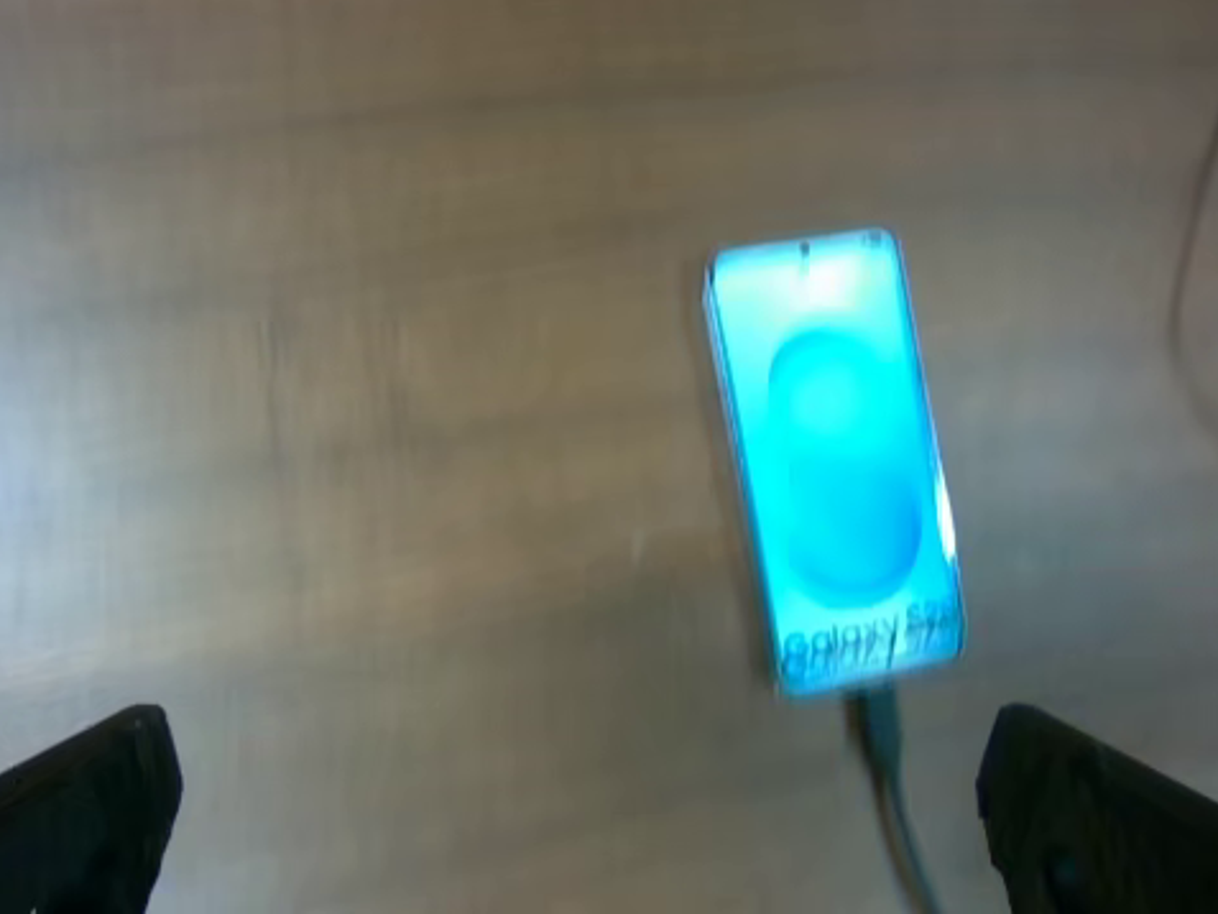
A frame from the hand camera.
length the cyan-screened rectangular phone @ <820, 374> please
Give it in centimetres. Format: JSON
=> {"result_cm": 15.0}
